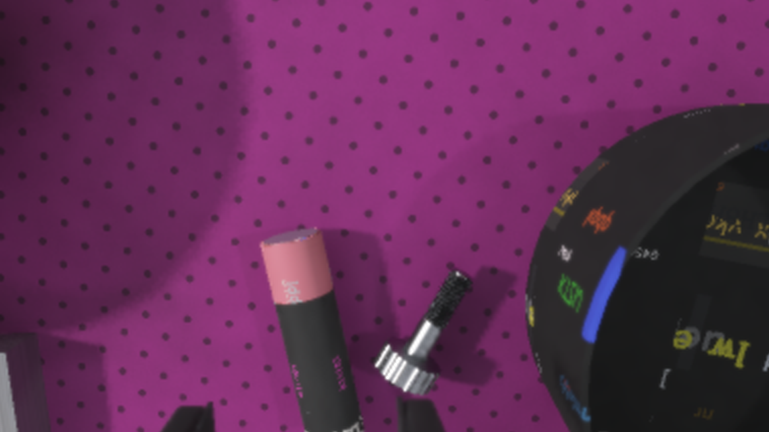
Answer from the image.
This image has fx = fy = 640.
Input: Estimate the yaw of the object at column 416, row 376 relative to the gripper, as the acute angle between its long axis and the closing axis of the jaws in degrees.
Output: 60 degrees.
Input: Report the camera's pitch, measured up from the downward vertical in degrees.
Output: 10 degrees.
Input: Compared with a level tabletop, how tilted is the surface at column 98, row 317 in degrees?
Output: 0 degrees.
